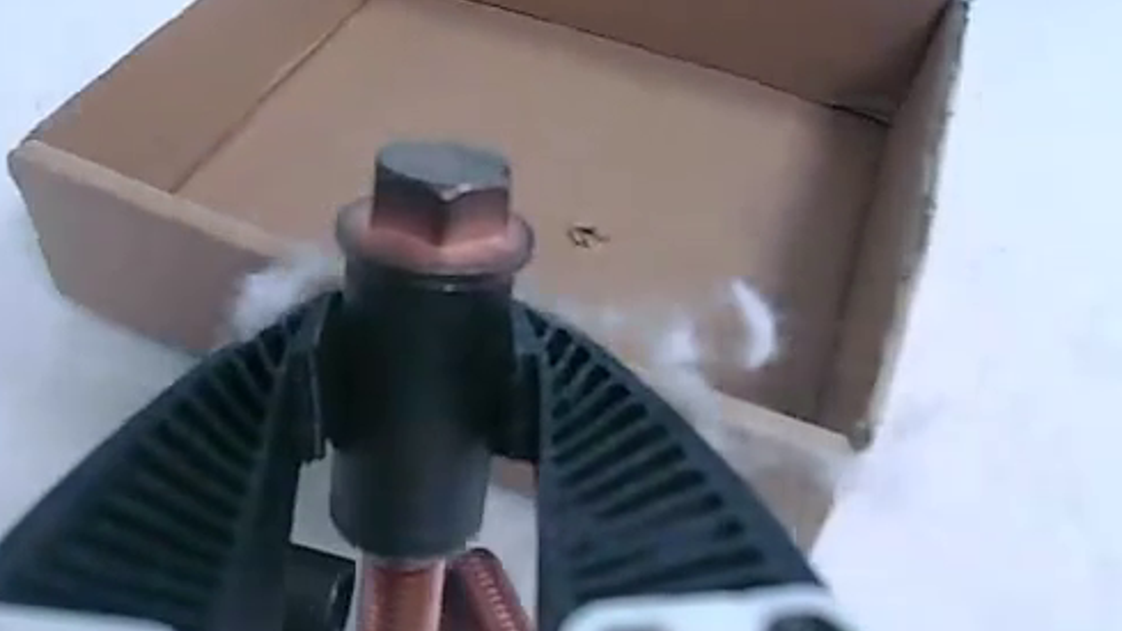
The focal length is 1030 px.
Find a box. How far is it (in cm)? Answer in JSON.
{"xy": [671, 1], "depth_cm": 27.5}
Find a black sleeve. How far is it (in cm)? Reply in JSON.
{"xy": [411, 407], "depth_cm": 11.8}
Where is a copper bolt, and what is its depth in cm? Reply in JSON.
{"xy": [434, 216], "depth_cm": 11.2}
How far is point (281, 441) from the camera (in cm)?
10.6
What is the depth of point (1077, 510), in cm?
19.0
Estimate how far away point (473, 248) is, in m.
0.114
